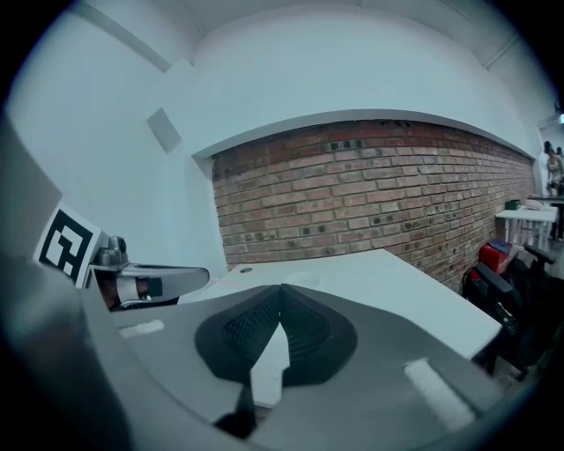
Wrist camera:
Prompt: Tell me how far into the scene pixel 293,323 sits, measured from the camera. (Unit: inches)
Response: 3.4 inches

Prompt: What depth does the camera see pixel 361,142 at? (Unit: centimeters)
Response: 57.2 centimeters

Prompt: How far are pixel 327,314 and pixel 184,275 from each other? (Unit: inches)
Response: 5.9 inches

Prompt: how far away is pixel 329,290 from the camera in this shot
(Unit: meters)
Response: 0.379 meters

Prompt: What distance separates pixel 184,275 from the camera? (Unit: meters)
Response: 0.126 meters

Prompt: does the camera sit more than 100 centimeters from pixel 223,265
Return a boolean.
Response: false

